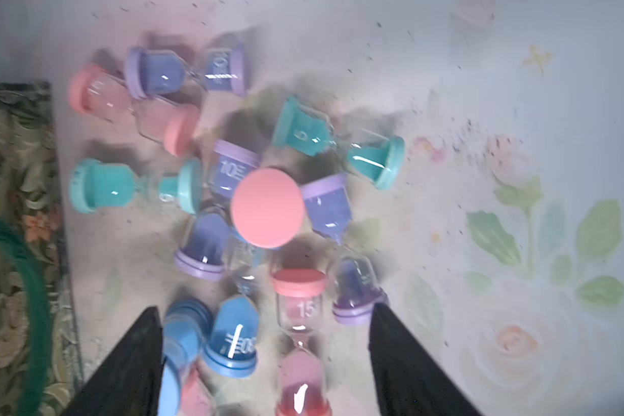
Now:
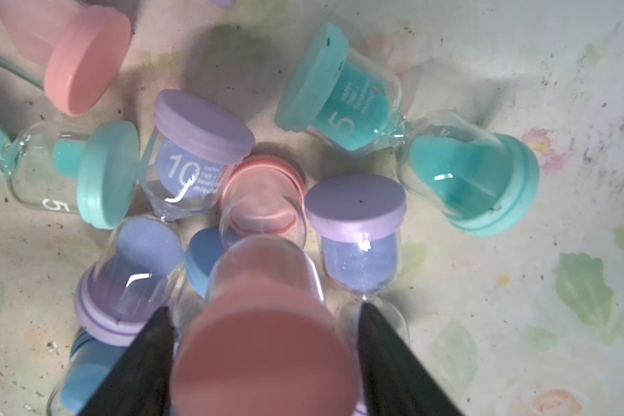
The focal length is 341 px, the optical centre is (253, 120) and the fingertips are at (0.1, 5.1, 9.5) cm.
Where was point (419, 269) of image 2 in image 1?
[378, 236]
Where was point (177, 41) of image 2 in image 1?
[220, 120]
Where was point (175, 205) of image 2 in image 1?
[226, 190]
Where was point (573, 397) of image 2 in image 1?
[525, 331]
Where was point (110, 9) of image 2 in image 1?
[190, 104]
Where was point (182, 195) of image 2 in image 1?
[229, 182]
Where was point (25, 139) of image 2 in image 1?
[145, 180]
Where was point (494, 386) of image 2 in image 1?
[461, 328]
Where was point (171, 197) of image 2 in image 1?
[224, 185]
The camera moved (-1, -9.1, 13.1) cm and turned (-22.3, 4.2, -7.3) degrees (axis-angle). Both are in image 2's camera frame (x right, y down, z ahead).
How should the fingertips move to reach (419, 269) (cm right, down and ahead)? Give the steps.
Match in image 1: (378, 236)
Lens distortion: small
With the camera's turn undone = (378, 236) rotated by (22.3, -4.2, 7.3) degrees = (338, 110)
Parallax in y = 110 - 269 = -159 px
Pixels from centre = 110 - 120 = -10 px
Depth = (focal length · move down - pixels from centre · move ahead) / parallax = (341 · (-9.1) - (-10) · 13.1) / (-159) = (-3103.1 - (-131)) / (-159) = -2972.1 / (-159) = 18.7 cm
Right of the camera ≈ 9.1 cm
Down from the camera ≈ 7.6 cm
Offset = (right, down, depth) - fingertips = (9.1, 7.6, 18.7) - (0.1, 5.1, 9.5) = (9.0, 2.5, 9.2) cm
Is that point where the fingertips would close? no
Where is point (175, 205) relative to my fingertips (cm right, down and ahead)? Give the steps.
Match in image 1: (226, 190)
Lens distortion: small
With the camera's turn undone = (226, 190) rotated by (22.3, -4.2, 7.3) degrees = (200, 50)
Parallax in y = 50 - 205 = -155 px
Pixels from centre = 50 - 120 = -70 px
Depth = (focal length · move down - pixels from centre · move ahead) / parallax = (341 · (-9.1) - (-70) · 13.1) / (-155) = (-3103.1 - (-917)) / (-155) = -2186.1 / (-155) = 14.1 cm
Right of the camera ≈ -3.3 cm
Down from the camera ≈ 3.3 cm
Offset = (right, down, depth) - fingertips = (-3.3, 3.3, 14.1) - (0.1, 5.1, 9.5) = (-3.4, -1.8, 4.6) cm
Is that point where the fingertips would close? no
